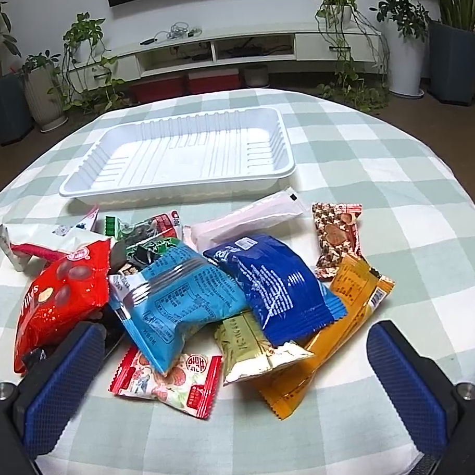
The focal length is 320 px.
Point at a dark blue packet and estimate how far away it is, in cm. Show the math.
Pixel: (275, 283)
Endpoints: (248, 303), (304, 261)
Size in pixels = sqrt((304 - 248)**2 + (303 - 261)**2) = 70 px
Actual size ~ 4.4 cm
Depth = focal length * actual size / size in pixels = 320 * 4.4 / 70 = 20.1 cm
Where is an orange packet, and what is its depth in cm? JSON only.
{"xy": [338, 329], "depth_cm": 18.3}
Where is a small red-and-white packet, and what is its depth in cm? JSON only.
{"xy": [171, 379], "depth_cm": 18.2}
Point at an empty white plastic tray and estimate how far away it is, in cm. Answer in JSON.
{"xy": [182, 158], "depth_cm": 41.3}
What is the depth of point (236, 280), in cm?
21.9
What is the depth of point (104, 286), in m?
0.188
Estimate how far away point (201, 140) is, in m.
0.445
